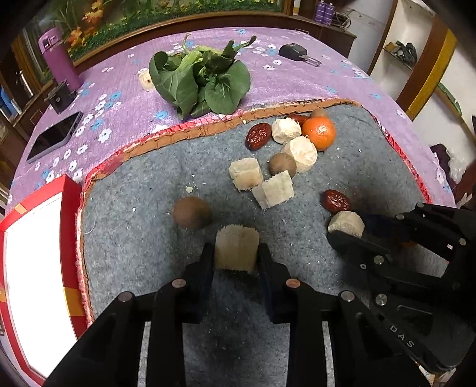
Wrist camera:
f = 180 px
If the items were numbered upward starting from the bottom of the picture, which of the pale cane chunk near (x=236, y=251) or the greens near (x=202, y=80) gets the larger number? the greens
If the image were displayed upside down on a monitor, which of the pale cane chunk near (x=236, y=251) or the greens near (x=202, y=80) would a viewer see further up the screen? the pale cane chunk
